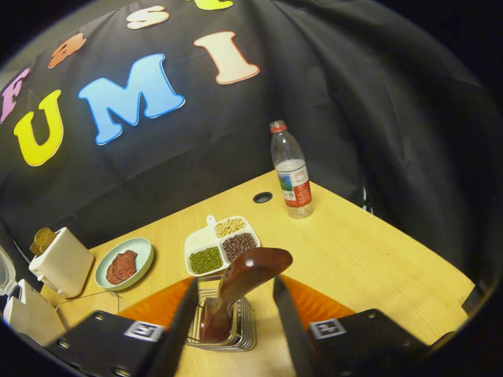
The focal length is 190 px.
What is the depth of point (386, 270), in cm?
20.0
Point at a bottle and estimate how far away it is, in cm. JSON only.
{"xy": [290, 164], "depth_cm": 33.9}
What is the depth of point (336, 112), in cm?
53.6
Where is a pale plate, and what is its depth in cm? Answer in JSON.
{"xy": [137, 244], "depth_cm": 49.1}
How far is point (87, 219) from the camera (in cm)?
59.8
